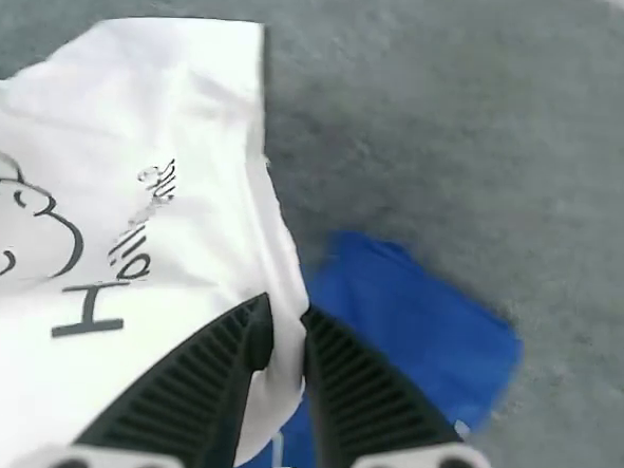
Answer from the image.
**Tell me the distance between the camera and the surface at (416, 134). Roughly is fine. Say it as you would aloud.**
thirteen inches

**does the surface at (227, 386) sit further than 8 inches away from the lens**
no

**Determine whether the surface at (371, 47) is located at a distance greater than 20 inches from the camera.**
no

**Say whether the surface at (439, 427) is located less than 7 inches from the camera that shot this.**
yes

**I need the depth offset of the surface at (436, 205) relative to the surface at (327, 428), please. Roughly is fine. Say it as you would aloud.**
nine inches

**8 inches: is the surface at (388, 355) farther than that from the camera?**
yes

